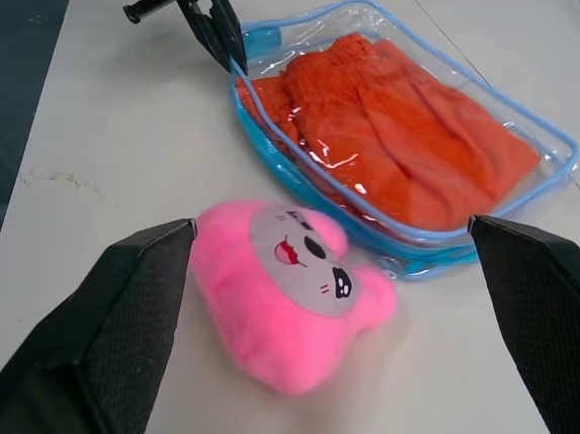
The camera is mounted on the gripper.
Question: The pink toy — how wide is it in reality in cm? Round it.
Answer: Approximately 9cm

